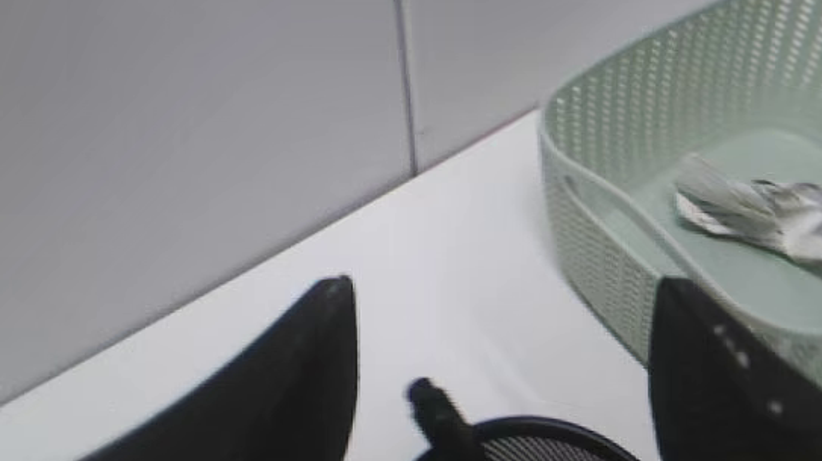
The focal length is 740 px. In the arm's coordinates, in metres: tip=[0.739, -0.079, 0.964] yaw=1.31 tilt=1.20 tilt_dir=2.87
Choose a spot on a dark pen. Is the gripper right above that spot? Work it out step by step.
Dark pen: pixel (462, 448)
Where the gripper would land: below the image
Offset right in the image ≈ -0.005 m
Offset up in the image ≈ 0.023 m
Image right, in the arm's axes = (cos(yaw), sin(yaw)) = (cos(1.31), sin(1.31)) = (0.258, 0.966)
Image up, in the arm's axes = (-sin(yaw), cos(yaw)) = (-0.966, 0.258)
Move = offset right × image right + offset up × image up = -0.005 × (0.258, 0.966) + 0.023 × (-0.966, 0.258) = (-0.024, 0.001) m
Target = tip + move = (0.739, -0.079) + (-0.024, 0.001) = (0.715, -0.078) m
Length of the move = √((-0.024)² + 0.001²) = 0.024 m
Lined up (within 0.02 m)? 0.024 ≥ 0.02, so no
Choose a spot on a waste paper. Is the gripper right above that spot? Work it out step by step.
Waste paper: pixel (765, 221)
Where the gripper would land: below the image
Offset right in the image ≈ 0.139 m
Offset up in the image ≈ 0.174 m
Image right, in the arm's axes = (cos(yaw), sin(yaw)) = (cos(1.31), sin(1.31)) = (0.258, 0.966)
Image up, in the arm's axes = (-sin(yaw), cos(yaw)) = (-0.966, 0.258)
Move = offset right × image right + offset up × image up = 0.139 × (0.258, 0.966) + 0.174 × (-0.966, 0.258) = (-0.132, 0.179) m
Target = tip + move = (0.739, -0.079) + (-0.132, 0.179) = (0.607, 0.100) m
Length of the move = √((-0.132)² + 0.179²) = 0.222 m
Lined up (within 0.02 m)? 0.222 ≥ 0.02, so no
